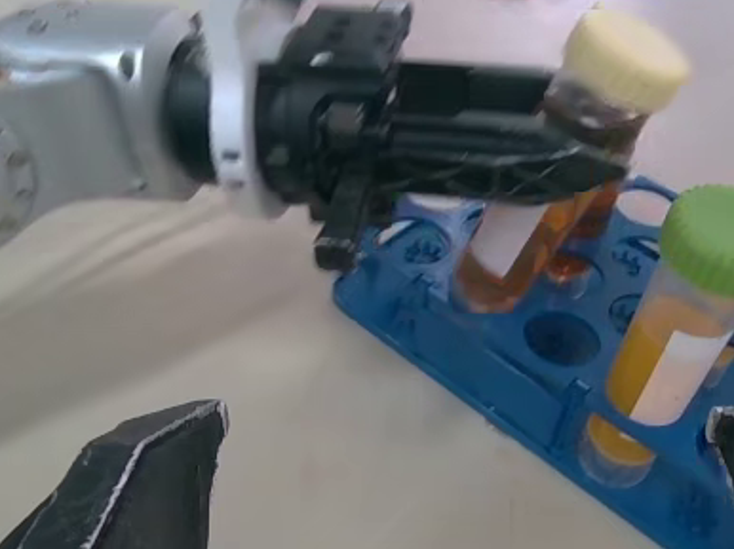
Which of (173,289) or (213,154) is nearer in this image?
(213,154)

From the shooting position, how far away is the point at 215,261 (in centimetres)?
34.4

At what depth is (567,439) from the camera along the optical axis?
0.260 m

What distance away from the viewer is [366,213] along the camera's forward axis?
234mm

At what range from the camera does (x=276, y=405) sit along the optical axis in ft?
0.954

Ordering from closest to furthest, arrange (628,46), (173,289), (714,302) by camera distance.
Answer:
(714,302) < (628,46) < (173,289)

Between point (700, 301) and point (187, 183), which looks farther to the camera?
point (187, 183)

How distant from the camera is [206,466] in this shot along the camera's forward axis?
0.092m

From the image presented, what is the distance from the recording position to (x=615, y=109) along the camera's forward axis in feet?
0.827

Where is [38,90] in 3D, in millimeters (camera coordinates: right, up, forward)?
(-96, 53, 230)

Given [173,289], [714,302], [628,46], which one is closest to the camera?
[714,302]

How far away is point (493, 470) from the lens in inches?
10.90

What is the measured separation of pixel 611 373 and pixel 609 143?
7.5cm

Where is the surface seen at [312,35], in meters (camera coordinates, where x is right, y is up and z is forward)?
(-0.016, 0.073, 0.240)

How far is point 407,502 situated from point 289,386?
0.068 metres

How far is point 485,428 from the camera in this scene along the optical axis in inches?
11.40

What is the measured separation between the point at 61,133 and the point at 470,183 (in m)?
0.126

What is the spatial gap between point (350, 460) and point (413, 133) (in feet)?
0.401

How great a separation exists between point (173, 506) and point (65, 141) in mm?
189

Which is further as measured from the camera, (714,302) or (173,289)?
(173,289)

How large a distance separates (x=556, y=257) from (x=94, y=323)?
0.189m

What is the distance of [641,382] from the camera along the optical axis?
0.735 feet

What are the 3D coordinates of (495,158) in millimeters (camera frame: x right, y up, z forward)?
(38, 34, 225)
